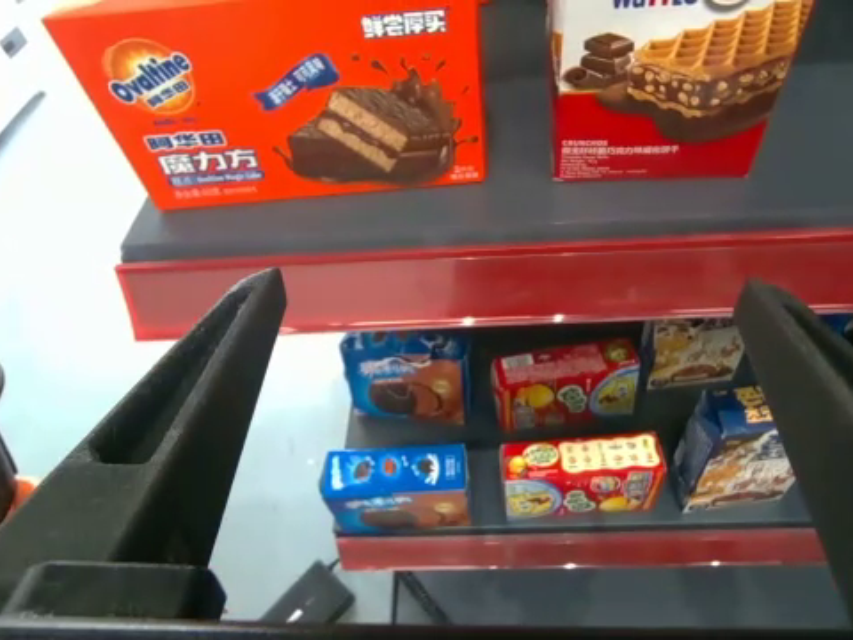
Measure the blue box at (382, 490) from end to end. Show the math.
Actual size ~ 12.6 cm
Opposite edges: (322, 493), (466, 486)
Apparent size = sqrt((466 - 322)**2 + (493 - 486)**2) = 144 px
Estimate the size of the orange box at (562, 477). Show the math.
Actual size ~ 14.0 cm
Opposite edges: (504, 482), (665, 469)
Apparent size = sqrt((665 - 504)**2 + (482 - 469)**2) = 162 px
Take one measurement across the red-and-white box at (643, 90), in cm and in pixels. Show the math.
Actual size ~ 9.5 cm
Opposite edges: (553, 90), (779, 90)
Apparent size = 779 - 553 = 226 px
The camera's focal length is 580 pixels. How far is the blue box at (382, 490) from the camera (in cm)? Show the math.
Depth = focal length * actual size / apparent size = 580 * 12.6 / 144 = 50.8 cm
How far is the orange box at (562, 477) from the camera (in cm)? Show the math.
Depth = focal length * actual size / apparent size = 580 * 14.0 / 162 = 50.1 cm
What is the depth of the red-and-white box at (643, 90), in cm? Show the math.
Depth = focal length * actual size / apparent size = 580 * 9.5 / 226 = 24.4 cm
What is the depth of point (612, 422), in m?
0.62
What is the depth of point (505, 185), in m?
0.28
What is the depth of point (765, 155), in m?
0.29
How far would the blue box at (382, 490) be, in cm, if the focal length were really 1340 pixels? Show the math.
Depth = focal length * actual size / apparent size = 1340 * 12.6 / 144 = 117.2 cm
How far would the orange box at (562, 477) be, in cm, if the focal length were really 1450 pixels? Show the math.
Depth = focal length * actual size / apparent size = 1450 * 14.0 / 162 = 125.3 cm
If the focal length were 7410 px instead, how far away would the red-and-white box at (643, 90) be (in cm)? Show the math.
Depth = focal length * actual size / apparent size = 7410 * 9.5 / 226 = 311.5 cm
